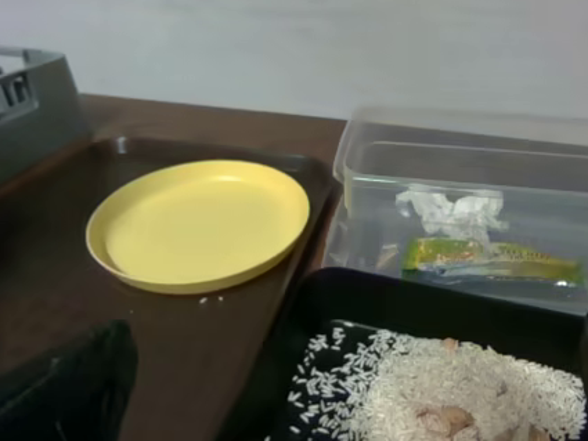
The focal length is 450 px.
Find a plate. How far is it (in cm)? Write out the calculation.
Location: (199, 226)
Edge pixels: (89, 249), (308, 205)
Size in pixels = √((308 − 89)² + (249 − 205)²) = 223 px
Physical size ≈ 18.0 cm
Distance from the camera = focal length × physical size / size in pixels = 450 × 18.0 / 223 = 36.3 cm
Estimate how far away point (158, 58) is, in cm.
63.6
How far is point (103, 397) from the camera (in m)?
0.085
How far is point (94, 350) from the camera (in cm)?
8.3
